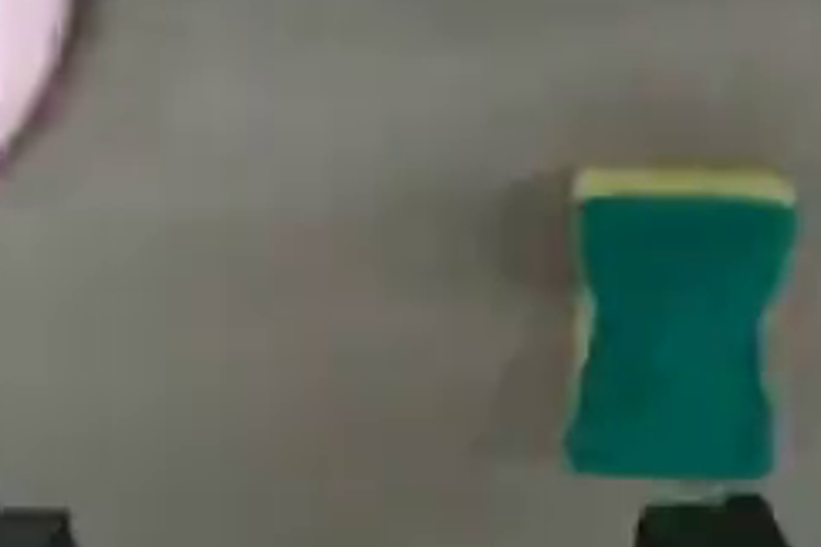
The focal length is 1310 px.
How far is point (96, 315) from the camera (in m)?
0.452
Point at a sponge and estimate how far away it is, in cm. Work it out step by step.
Pixel: (687, 251)
Edges: (676, 476), (688, 173)
Span in the image = sqrt((688 - 676)**2 + (476 - 173)**2) = 303 px
True span ~ 10.1 cm
Distance from the camera = focal length * true span / span in the image = 1310 * 10.1 / 303 = 43.7 cm
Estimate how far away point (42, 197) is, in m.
0.440
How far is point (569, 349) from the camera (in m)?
0.448
